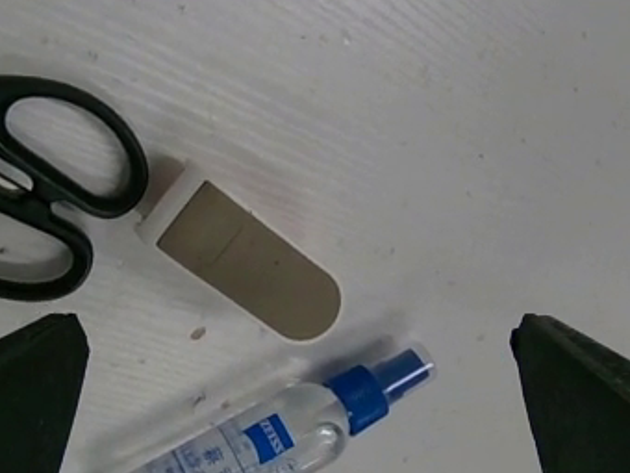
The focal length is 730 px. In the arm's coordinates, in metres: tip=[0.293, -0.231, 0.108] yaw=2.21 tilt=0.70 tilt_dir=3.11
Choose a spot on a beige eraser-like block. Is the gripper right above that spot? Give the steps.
Beige eraser-like block: at (197, 221)
Where the gripper would land: (197, 233)
Error right in the image ≈ 0.001 m
Error up in the image ≈ 0.003 m
Image right, in the arm's axes = (cos(yaw), sin(yaw)) = (cos(2.21), sin(2.21)) = (-0.597, 0.803)
Image up, in the arm's axes = (-sin(yaw), cos(yaw)) = (-0.803, -0.597)
Move = error right · image right + error up · image up = 0.001 · (-0.597, 0.803) + 0.003 · (-0.803, -0.597) = (-0.003, -0.001) m
Target = tip + move = (0.293, -0.231) + (-0.003, -0.001) = (0.290, -0.232) m
Length of the move = √((-0.003)² + (-0.001)²) = 0.003 m
Lined up (within 0.02 m)? 0.003 < 0.02, so yes
